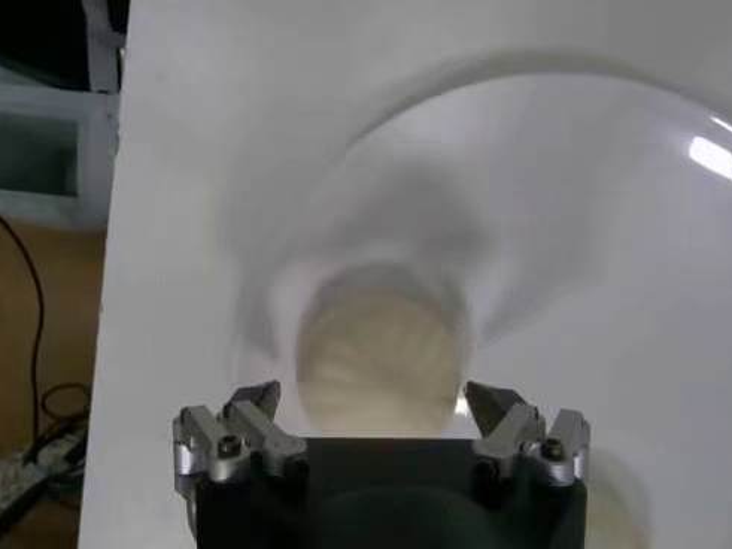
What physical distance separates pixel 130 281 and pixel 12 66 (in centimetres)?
62.9

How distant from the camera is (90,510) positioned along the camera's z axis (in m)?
0.26

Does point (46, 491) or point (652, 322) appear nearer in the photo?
point (652, 322)

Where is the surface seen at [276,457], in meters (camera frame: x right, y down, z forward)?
(-0.027, 0.054, 0.143)

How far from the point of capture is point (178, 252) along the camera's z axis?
261mm

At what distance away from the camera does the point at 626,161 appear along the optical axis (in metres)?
0.25

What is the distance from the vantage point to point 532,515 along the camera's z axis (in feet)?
0.44

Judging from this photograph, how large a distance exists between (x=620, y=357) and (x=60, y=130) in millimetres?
834

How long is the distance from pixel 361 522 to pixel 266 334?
0.14m

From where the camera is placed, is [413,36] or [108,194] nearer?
[413,36]

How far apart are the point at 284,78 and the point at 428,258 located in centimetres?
12.4

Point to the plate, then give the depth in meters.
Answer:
(613, 254), 0.258 meters

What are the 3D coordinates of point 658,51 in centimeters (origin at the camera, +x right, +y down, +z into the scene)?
(15.4, -11.8, 26.1)

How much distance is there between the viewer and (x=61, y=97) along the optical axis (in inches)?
29.18

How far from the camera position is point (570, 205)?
255 mm

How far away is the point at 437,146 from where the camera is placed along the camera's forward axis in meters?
0.24

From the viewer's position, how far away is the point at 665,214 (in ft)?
0.83

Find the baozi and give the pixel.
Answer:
[376,357]

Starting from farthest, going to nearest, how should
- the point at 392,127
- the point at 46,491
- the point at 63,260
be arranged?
the point at 63,260 > the point at 46,491 > the point at 392,127
